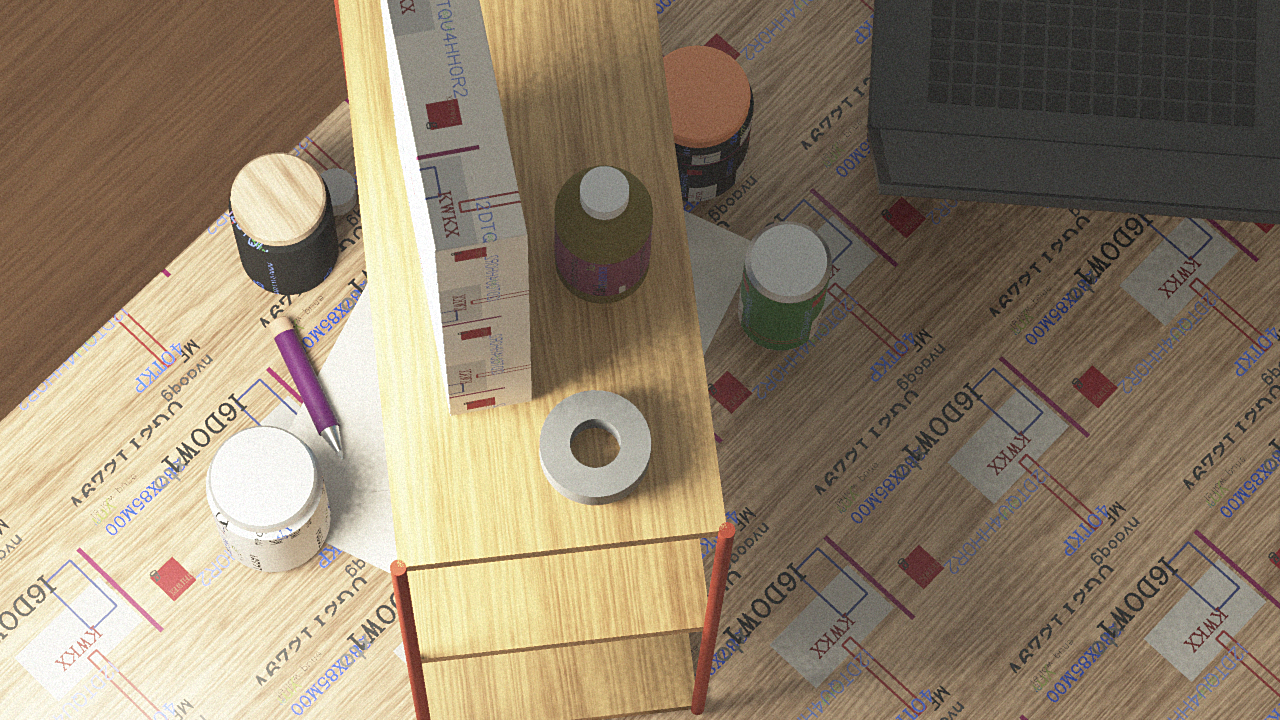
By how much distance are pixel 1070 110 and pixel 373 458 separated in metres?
0.624

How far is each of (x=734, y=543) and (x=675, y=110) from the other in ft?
1.105

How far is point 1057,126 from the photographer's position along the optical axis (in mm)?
2835

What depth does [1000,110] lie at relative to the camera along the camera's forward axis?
2839 mm

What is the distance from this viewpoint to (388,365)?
2241 mm

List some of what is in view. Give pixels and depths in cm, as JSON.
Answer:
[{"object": "box", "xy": [462, 199], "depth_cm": 195.4}, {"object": "cap", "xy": [340, 190], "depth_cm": 279.4}]

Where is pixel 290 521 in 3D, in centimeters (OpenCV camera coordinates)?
(-25.8, 11.9, 261.2)

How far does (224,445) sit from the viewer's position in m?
2.625

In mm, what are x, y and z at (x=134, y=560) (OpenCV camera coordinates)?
(-388, 154, 2719)

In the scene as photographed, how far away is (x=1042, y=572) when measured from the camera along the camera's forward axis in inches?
107.53

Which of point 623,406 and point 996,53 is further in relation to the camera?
point 996,53

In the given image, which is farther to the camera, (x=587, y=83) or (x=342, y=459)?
(x=342, y=459)

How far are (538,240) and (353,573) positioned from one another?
533 millimetres

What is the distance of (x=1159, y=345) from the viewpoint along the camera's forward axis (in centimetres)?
279.1

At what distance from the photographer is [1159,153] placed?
2.809 metres

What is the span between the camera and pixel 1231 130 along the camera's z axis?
2.837 m

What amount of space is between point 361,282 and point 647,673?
1.279ft

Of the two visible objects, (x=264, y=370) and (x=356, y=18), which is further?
(x=264, y=370)
